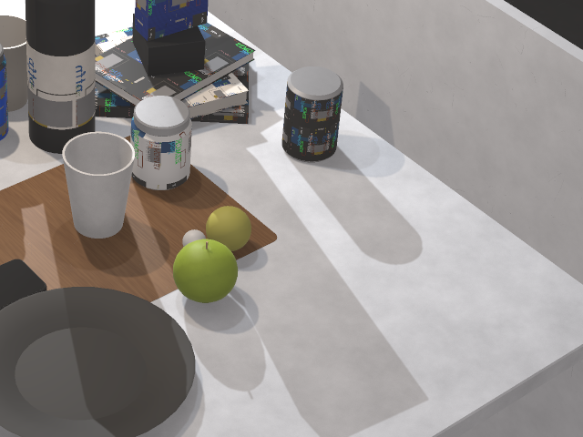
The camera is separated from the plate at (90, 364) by 7 feet.
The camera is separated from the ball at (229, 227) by 7 feet.
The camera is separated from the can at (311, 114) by 7 feet.
